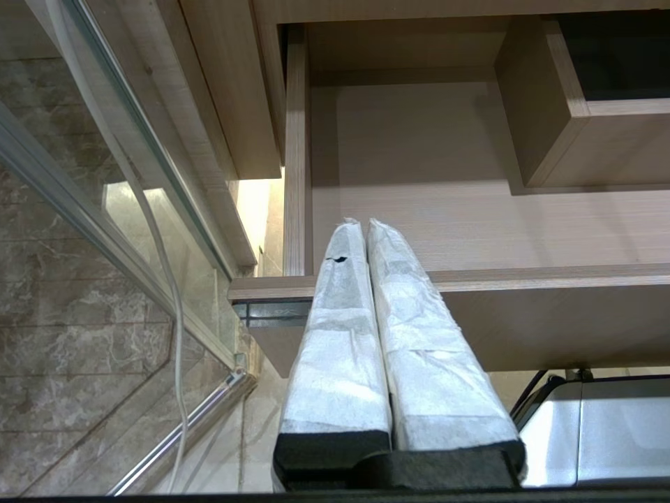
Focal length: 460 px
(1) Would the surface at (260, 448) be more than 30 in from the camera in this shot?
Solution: no
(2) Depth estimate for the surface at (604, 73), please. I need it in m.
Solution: about 0.434 m
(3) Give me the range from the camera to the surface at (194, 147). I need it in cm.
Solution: about 43.3 cm
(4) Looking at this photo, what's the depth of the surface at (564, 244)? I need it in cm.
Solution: about 47.2 cm
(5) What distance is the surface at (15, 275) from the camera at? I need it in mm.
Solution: about 683 mm
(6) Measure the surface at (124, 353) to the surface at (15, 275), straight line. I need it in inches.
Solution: about 9.1 in
